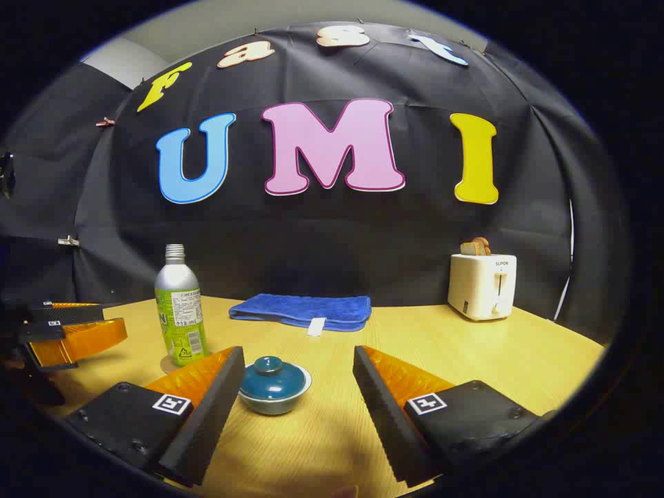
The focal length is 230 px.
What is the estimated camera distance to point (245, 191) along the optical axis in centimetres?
57.1

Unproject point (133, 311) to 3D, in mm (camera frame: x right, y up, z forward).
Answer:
(-558, -203, 414)

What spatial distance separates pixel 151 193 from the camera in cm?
58.4

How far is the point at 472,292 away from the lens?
1.323 ft

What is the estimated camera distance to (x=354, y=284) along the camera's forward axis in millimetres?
601

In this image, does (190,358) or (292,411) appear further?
(190,358)

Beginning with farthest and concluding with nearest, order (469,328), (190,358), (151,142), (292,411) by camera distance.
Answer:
(151,142)
(469,328)
(190,358)
(292,411)

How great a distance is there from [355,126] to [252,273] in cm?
55.7

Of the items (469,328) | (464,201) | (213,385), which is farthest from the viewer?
(464,201)

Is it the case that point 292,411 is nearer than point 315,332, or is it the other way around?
point 292,411

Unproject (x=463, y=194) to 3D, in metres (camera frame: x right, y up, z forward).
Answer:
(0.348, 0.162, 0.491)

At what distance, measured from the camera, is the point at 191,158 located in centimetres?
55.2

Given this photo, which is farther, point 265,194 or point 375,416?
point 265,194

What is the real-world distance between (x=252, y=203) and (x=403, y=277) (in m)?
0.476

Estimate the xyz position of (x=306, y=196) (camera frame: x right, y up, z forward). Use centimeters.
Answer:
(-6.5, 15.5, 55.9)

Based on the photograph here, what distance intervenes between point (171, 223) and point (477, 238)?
0.935 m

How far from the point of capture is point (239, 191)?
0.572 metres

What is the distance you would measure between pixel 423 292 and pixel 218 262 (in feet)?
2.049

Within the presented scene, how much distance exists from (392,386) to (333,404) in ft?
0.507

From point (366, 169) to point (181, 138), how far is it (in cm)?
62.2

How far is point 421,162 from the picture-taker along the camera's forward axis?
1.623ft

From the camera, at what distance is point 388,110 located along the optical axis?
47.3 cm

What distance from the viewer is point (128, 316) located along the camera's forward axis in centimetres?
37.1
